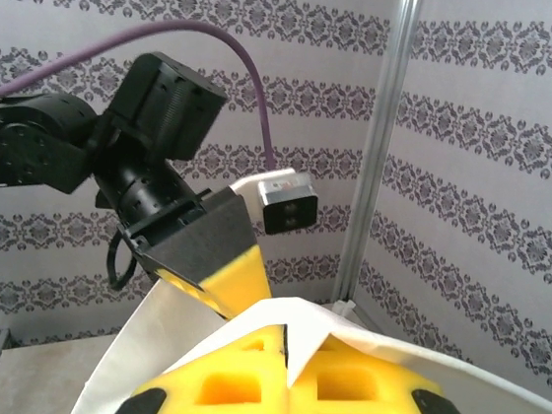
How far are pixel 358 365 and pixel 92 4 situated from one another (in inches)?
26.52

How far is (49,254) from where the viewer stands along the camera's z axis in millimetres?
711

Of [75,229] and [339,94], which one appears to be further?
[339,94]

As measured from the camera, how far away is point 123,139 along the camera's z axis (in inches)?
12.03

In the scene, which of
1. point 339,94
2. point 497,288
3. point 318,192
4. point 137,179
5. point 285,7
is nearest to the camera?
point 137,179

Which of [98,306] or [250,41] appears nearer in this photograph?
[250,41]

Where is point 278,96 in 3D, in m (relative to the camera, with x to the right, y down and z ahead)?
(0.005, -0.213, 0.742)

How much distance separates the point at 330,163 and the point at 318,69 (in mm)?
201

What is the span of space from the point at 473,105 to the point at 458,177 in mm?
124

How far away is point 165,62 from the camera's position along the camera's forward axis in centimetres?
26.7

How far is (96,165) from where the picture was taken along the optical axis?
0.963 ft

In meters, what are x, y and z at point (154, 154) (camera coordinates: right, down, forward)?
(-0.087, -0.038, 0.280)

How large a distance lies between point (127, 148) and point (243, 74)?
1.470ft

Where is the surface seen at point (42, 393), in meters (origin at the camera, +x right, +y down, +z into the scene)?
(-0.369, 0.296, 0.625)

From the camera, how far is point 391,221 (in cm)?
84.3

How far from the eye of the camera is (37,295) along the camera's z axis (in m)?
0.74

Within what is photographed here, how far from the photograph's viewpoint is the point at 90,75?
614 millimetres

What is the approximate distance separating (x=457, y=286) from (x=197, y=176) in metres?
0.52

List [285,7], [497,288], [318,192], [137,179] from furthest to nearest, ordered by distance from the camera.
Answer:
[318,192], [285,7], [497,288], [137,179]

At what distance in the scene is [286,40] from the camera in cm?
70.4

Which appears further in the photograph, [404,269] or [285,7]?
[404,269]

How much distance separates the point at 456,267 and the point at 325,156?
13.51 inches

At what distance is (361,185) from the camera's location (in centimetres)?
88.9
